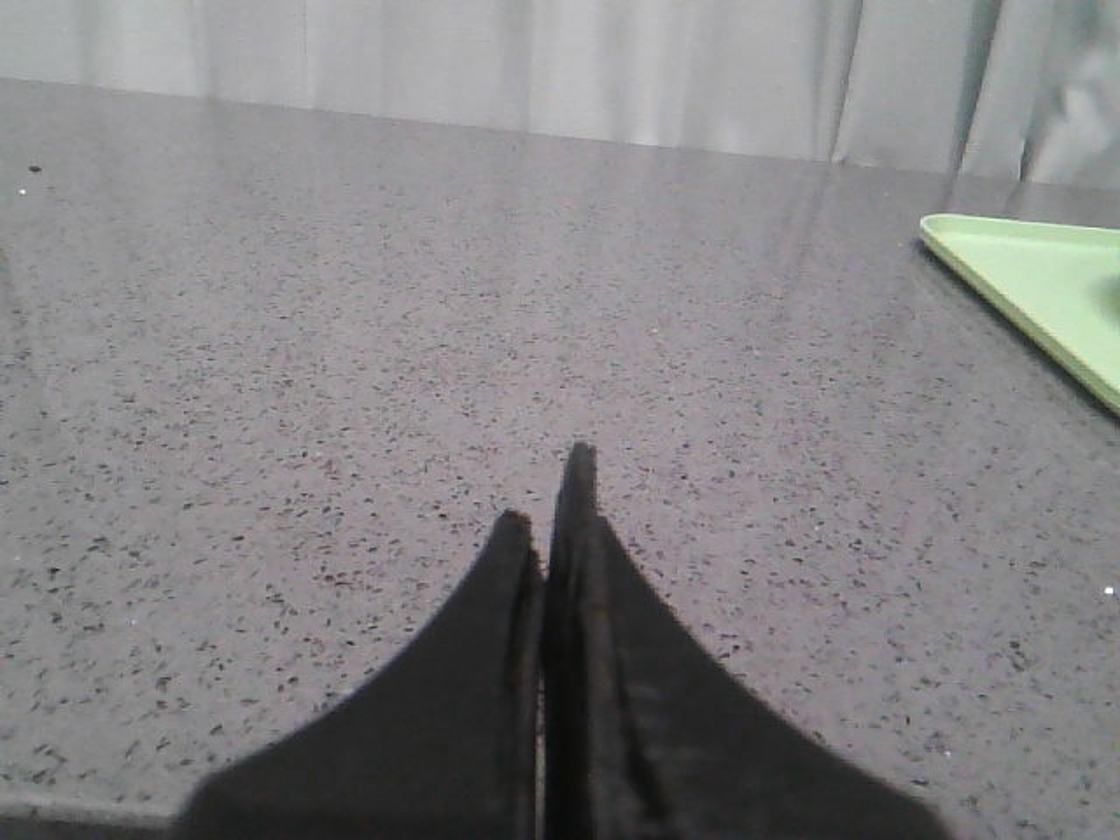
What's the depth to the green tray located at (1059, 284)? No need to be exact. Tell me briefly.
I'd estimate 48 cm.
